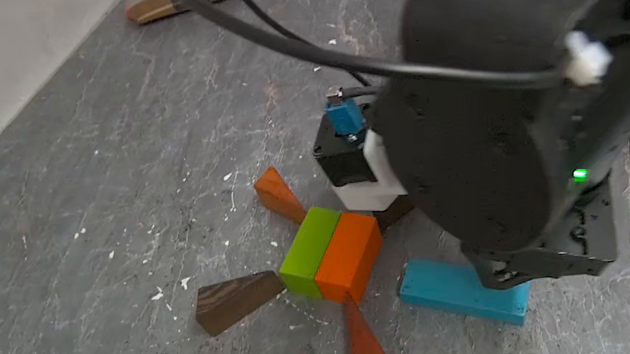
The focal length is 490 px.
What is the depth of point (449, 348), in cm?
34.1
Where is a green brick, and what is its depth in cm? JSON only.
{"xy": [319, 225], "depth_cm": 38.5}
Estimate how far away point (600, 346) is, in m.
0.324
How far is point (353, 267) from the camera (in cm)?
35.7
